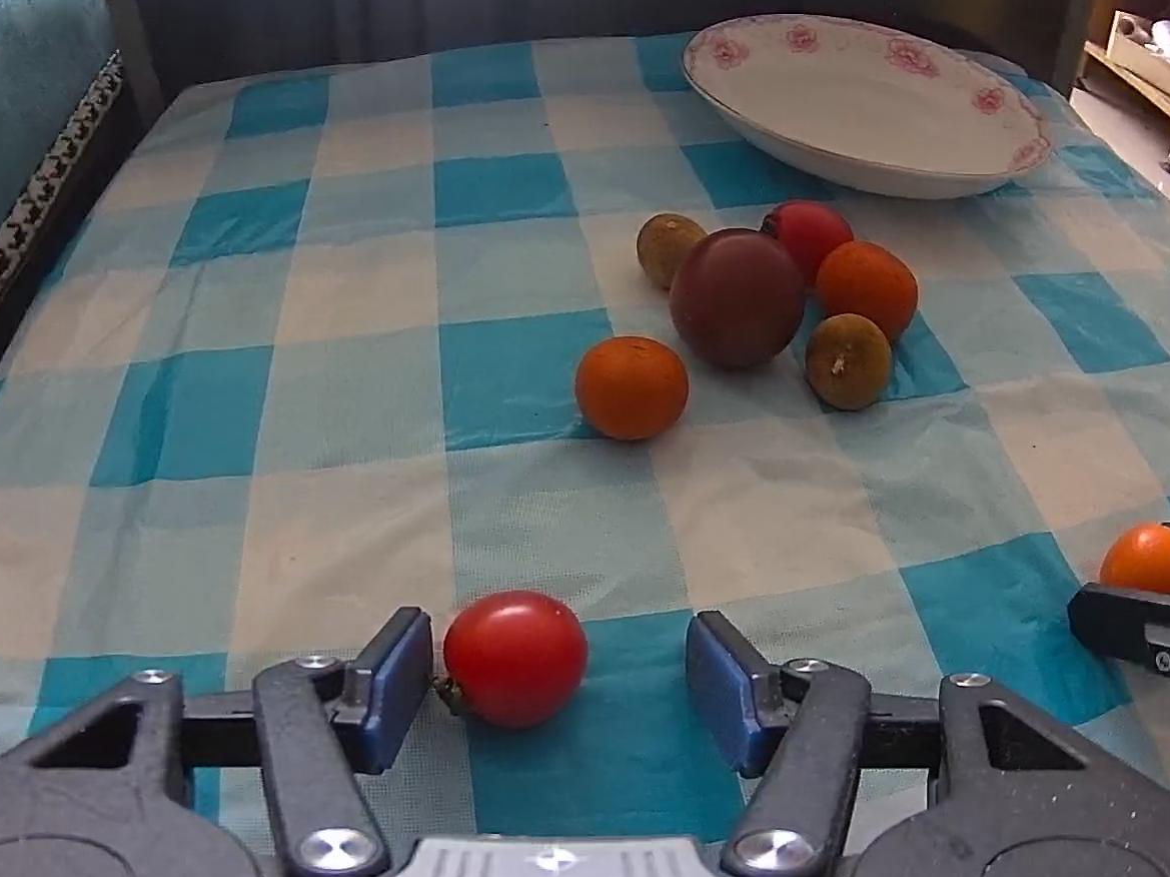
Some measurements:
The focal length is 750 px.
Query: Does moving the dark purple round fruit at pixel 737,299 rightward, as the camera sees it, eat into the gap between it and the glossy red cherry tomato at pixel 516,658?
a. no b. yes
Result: a. no
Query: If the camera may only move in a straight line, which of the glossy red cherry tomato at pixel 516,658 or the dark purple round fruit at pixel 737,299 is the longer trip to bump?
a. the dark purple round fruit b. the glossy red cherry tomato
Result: a. the dark purple round fruit
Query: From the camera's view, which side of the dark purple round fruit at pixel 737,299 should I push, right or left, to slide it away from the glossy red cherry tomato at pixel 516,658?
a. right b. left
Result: b. left
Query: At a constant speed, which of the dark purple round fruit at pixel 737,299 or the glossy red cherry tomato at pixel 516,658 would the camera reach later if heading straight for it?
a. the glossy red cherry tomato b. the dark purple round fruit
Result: b. the dark purple round fruit
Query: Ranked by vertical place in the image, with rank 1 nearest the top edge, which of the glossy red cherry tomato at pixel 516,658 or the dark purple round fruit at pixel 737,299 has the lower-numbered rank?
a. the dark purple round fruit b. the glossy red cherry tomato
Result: a. the dark purple round fruit
